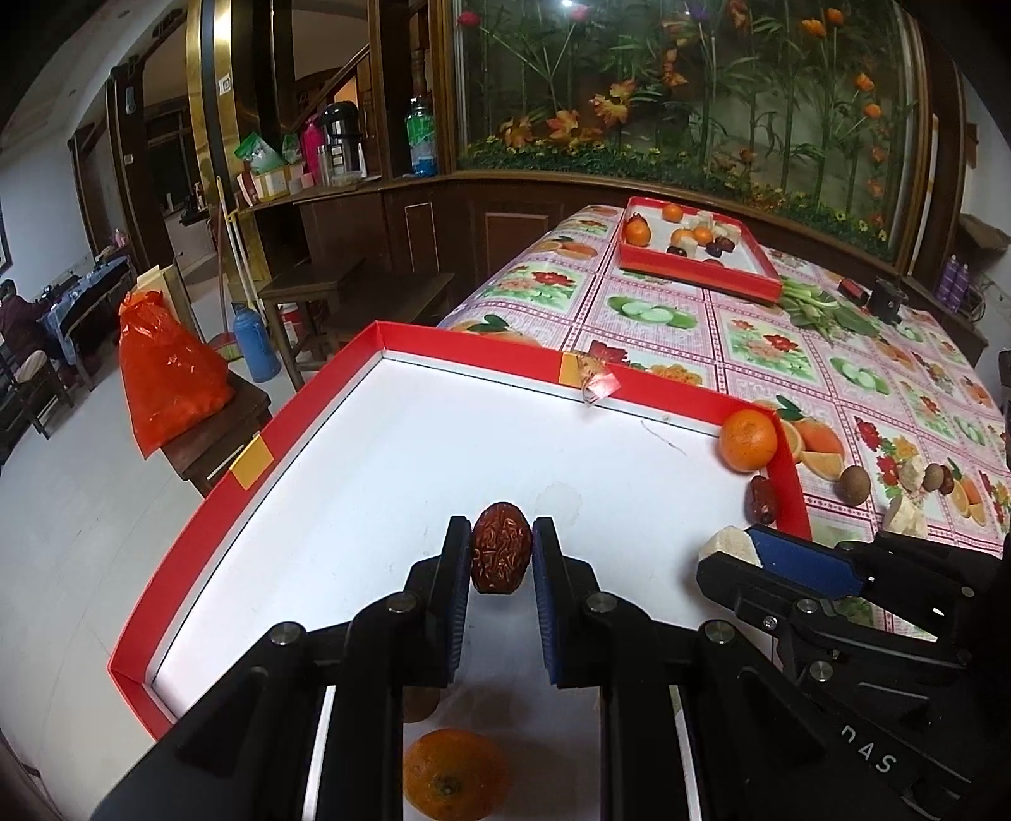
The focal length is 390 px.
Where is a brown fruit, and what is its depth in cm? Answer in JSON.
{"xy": [500, 540], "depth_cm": 11.4}
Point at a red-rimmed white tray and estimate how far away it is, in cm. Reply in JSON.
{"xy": [752, 275], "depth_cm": 34.3}
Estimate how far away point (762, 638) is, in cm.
12.0
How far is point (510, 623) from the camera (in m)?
0.134
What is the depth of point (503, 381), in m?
0.239
